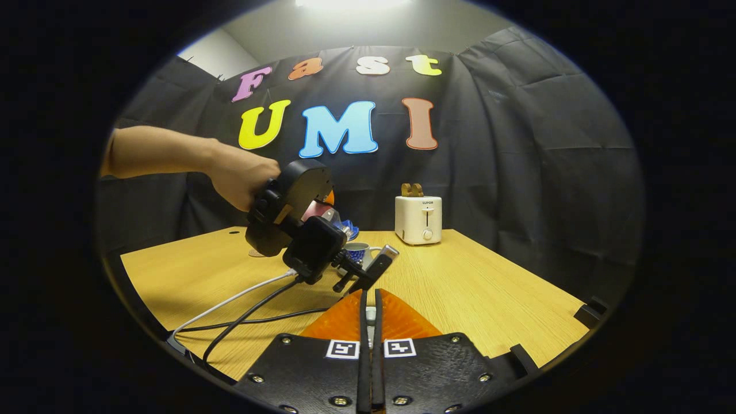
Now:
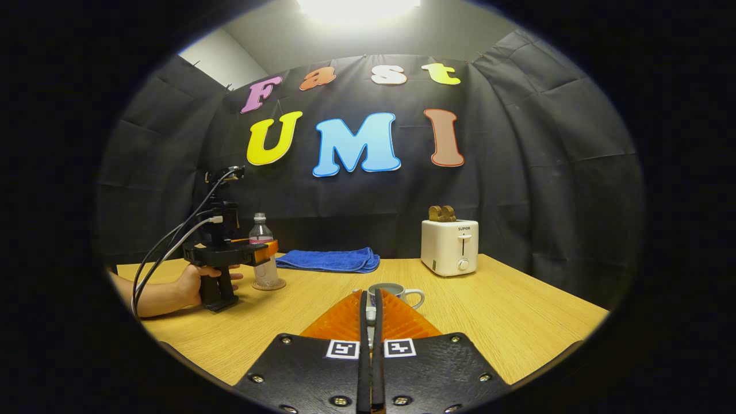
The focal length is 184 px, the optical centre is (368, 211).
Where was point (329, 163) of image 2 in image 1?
[314, 145]
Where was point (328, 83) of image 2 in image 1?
[315, 73]
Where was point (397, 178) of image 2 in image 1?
[374, 159]
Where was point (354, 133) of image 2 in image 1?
[337, 119]
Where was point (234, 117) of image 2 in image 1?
[225, 105]
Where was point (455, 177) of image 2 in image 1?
[428, 159]
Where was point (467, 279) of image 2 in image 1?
[431, 248]
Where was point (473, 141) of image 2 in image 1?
[448, 127]
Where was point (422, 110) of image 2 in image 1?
[401, 98]
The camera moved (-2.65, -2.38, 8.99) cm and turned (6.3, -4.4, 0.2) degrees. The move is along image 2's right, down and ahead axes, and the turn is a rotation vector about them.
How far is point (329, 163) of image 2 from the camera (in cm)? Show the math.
Same point in image 1: (314, 145)
Lens distortion: too large to triangulate
Estimated depth: about 69.1 cm
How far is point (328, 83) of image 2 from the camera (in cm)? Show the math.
Same point in image 1: (315, 73)
Lens distortion: too large to triangulate
Estimated depth: about 74.4 cm
